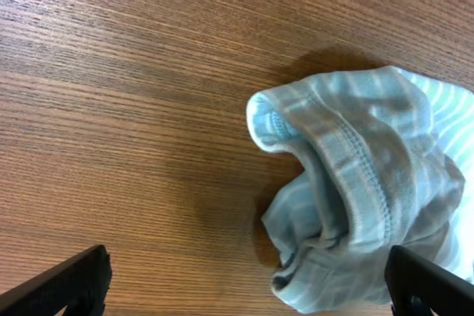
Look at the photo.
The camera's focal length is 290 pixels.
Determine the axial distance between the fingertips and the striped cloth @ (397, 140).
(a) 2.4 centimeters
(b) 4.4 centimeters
(b)
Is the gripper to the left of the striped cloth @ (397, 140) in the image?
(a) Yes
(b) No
(a)
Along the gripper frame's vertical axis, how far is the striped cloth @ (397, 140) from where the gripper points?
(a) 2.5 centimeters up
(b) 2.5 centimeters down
(a)
